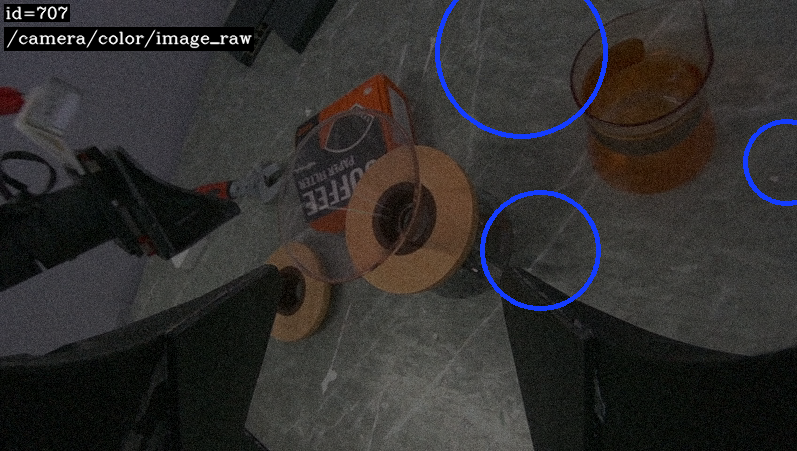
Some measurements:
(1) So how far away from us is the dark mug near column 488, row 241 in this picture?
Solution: Looks like 35.2 centimetres.
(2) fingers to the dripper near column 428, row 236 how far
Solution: The gap is 16.3 centimetres.
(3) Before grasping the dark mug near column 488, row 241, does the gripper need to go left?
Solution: Nope.
